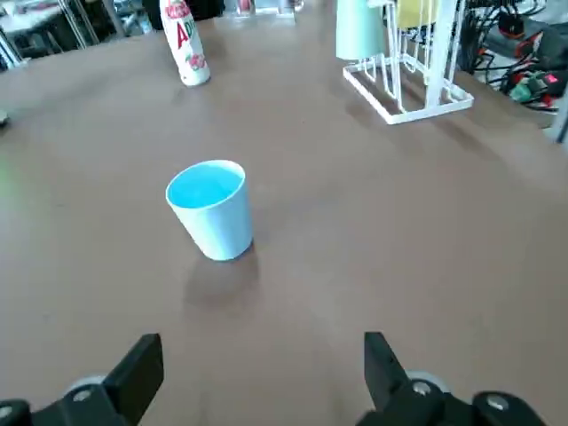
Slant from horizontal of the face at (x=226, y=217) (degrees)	82
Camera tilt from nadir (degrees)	49
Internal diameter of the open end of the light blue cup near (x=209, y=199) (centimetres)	6.8
